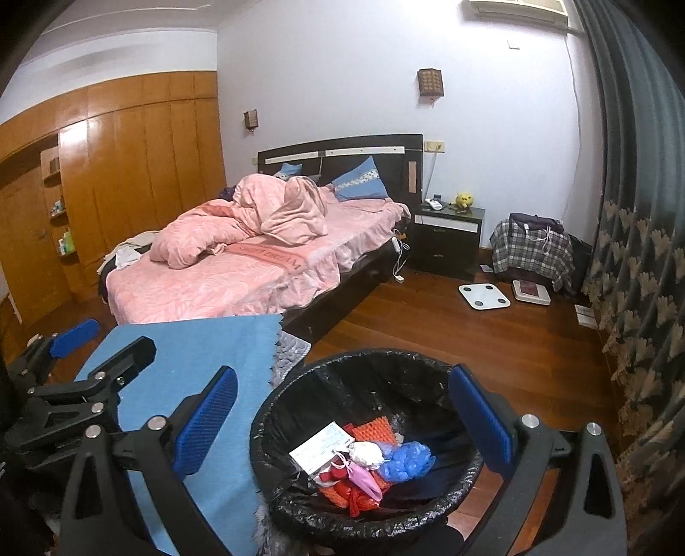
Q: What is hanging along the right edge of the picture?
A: A dark patterned curtain
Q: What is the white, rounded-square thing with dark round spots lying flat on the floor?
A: A bathroom scale
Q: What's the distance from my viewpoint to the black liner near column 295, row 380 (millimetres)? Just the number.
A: 423
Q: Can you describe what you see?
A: A bedroom with a wooden floor, an unmade bed with pink bedding, and a black-lined bin holding some trash in front of your blue-padded grippers.
